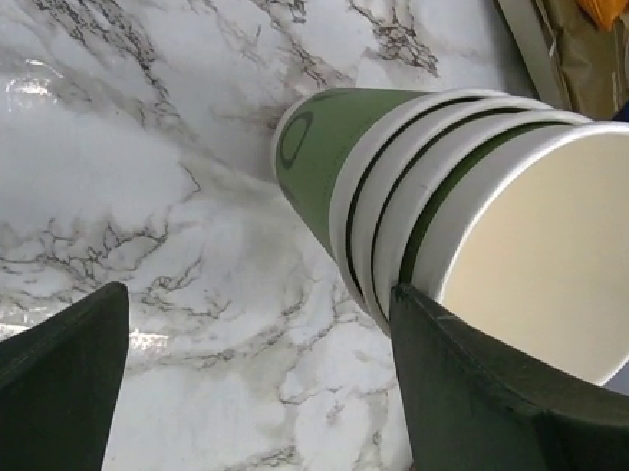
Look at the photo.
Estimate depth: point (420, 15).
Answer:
35.0 cm
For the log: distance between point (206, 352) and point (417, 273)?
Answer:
17.6 cm
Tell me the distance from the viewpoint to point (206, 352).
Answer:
29.3 cm
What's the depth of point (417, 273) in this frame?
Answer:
14.7 cm
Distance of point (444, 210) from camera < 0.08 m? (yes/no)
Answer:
No
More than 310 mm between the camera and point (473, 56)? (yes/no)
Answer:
Yes
